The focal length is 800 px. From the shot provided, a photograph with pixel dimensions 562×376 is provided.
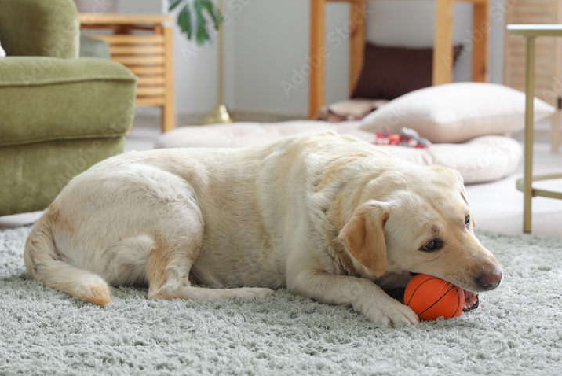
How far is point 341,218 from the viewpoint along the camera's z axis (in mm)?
1739

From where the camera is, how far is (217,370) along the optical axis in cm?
144

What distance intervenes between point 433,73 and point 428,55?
1.07ft

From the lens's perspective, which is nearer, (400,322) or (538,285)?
(400,322)

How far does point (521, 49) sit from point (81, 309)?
3.69 m

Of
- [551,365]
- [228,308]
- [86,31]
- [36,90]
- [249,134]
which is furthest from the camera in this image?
[86,31]

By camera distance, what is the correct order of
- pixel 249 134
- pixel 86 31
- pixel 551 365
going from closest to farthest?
pixel 551 365 → pixel 249 134 → pixel 86 31

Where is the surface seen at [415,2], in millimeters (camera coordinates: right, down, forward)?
(882, -1212, 5245)

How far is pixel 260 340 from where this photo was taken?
158 cm

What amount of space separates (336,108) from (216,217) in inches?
118

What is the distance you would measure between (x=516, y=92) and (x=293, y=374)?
9.80 feet

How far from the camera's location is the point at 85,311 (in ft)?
5.77

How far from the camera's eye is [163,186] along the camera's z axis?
1914 mm

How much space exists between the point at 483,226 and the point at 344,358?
139 cm

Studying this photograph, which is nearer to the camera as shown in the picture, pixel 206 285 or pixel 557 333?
pixel 557 333

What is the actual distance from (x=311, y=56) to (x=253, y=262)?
3320 mm

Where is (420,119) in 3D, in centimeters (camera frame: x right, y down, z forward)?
(63, -31, 364)

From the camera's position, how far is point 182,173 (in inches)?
78.6

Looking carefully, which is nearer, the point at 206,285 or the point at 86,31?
the point at 206,285

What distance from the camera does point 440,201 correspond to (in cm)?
166

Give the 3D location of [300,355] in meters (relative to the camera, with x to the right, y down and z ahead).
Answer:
(0.04, 0.31, 1.51)

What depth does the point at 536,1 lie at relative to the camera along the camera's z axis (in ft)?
15.2

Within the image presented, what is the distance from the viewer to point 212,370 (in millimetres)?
1440
